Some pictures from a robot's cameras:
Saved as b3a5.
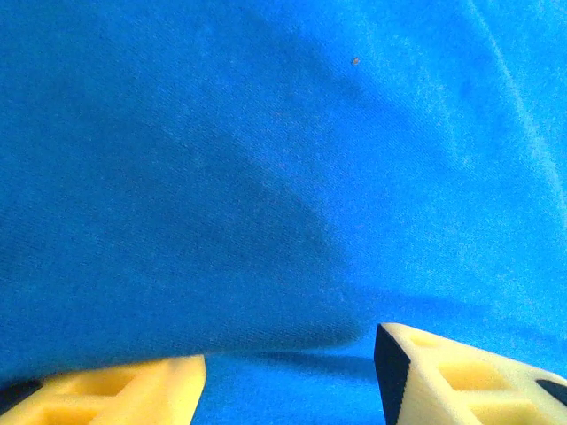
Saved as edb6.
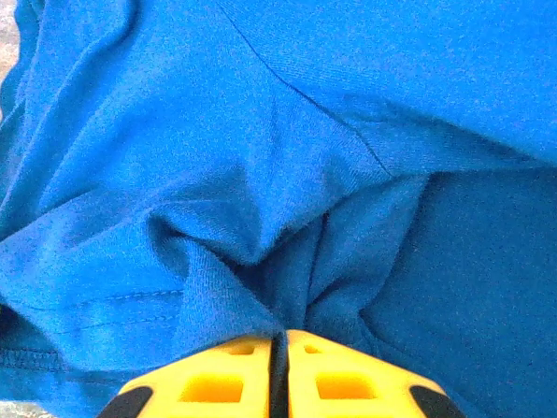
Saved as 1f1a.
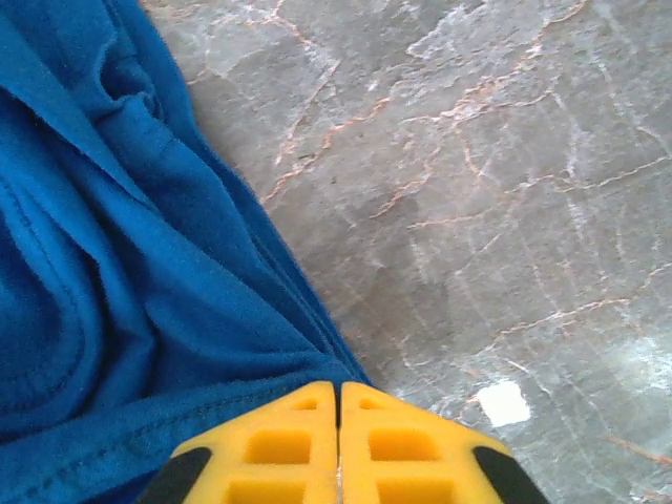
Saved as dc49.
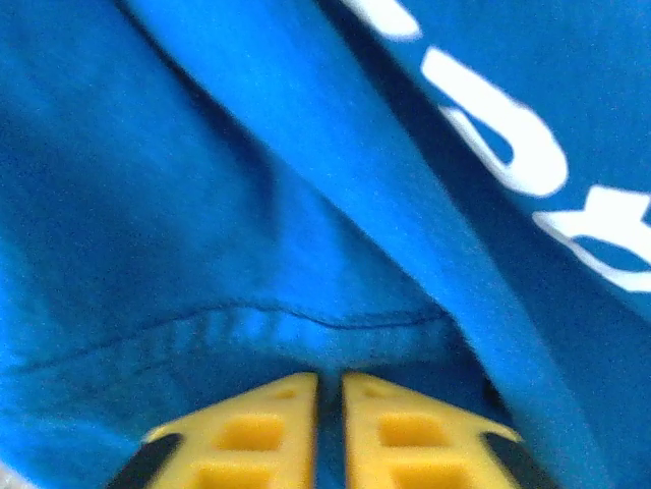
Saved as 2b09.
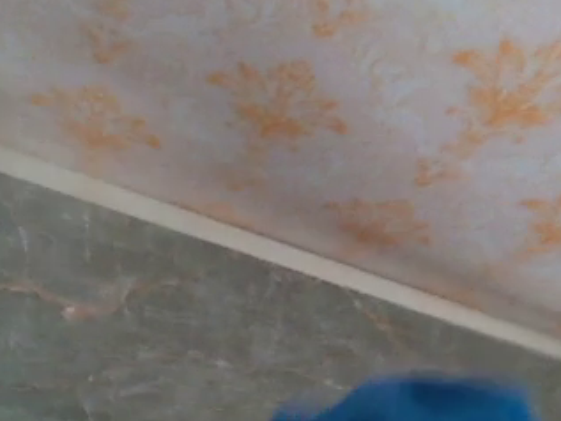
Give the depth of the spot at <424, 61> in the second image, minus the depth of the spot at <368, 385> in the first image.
-2.1 cm
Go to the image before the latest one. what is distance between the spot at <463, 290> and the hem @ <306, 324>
3.4 cm
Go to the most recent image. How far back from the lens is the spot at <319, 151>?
29.7 cm
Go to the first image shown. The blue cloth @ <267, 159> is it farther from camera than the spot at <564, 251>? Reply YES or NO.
NO
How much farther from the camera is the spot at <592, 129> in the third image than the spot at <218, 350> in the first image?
3.2 cm
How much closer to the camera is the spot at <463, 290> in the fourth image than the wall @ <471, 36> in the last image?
15.3 cm
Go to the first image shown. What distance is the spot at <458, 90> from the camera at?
10.5 cm
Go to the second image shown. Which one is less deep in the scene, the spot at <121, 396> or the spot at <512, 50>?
The spot at <121, 396>
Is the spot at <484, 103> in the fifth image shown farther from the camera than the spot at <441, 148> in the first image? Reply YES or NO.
YES
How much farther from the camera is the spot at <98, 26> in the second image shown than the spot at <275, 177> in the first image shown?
6.4 cm
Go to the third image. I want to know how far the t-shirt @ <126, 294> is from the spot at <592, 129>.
14.4 cm
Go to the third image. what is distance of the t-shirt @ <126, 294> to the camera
11.9 cm
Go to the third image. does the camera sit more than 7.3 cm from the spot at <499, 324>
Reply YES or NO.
YES
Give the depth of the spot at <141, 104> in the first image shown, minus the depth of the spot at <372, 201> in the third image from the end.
-4.8 cm
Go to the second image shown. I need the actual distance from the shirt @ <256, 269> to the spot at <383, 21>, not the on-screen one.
7.8 cm
